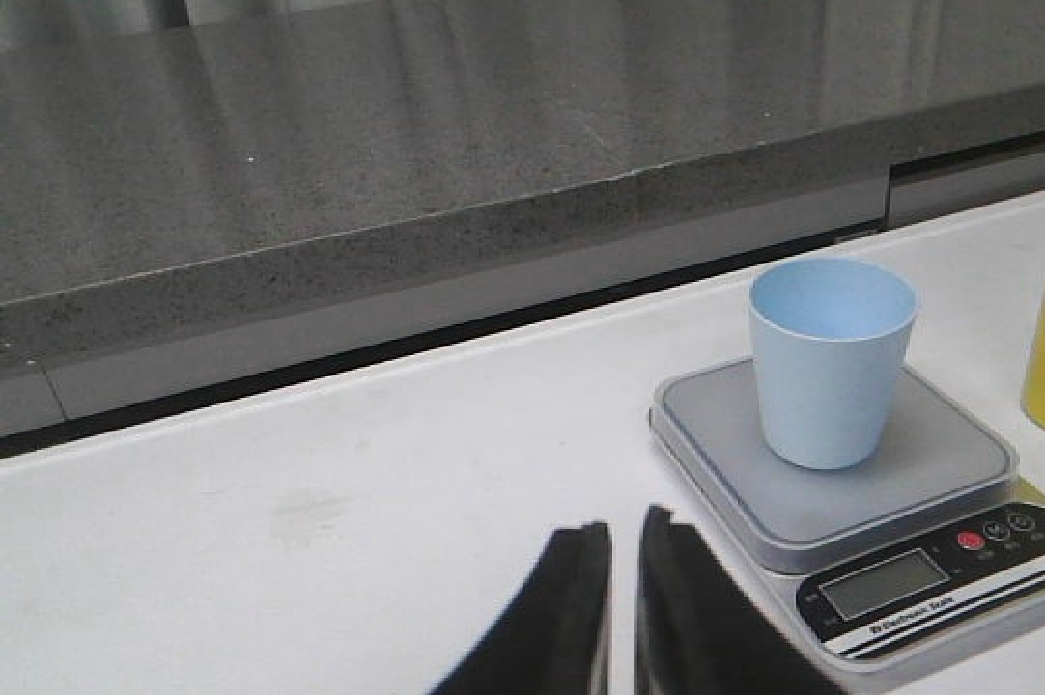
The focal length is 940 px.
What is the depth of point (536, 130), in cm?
70.3
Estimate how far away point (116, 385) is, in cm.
57.3
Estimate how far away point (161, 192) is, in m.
0.638
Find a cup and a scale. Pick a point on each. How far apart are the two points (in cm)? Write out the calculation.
Cup: at (831, 315), depth ≈ 46.1 cm
Scale: at (903, 551), depth ≈ 43.0 cm
Gap across the image ≈ 11.1 cm
Depth gap = 46.1 - 43.0 = 3.1 cm
Distance = √(gap across the image² + depth gap²) = √(11.1² + 3.1²) = 11.5 cm
